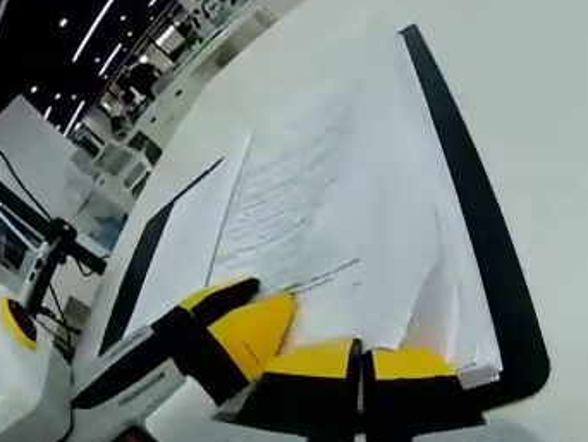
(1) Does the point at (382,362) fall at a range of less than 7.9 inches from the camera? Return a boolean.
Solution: True
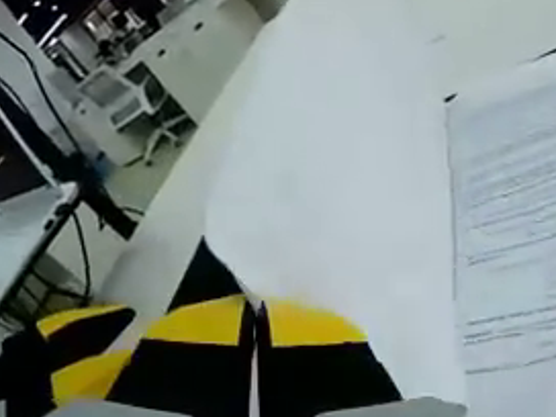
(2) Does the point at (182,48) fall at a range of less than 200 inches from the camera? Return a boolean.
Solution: True
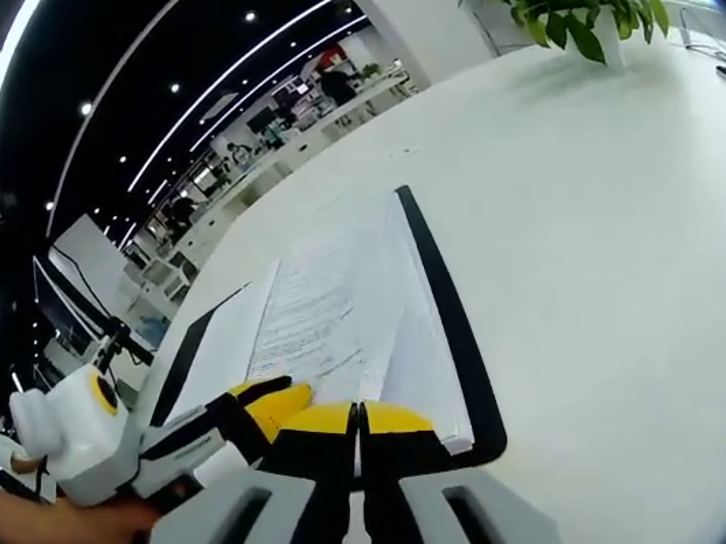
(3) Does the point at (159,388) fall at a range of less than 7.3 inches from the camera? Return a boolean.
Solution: False
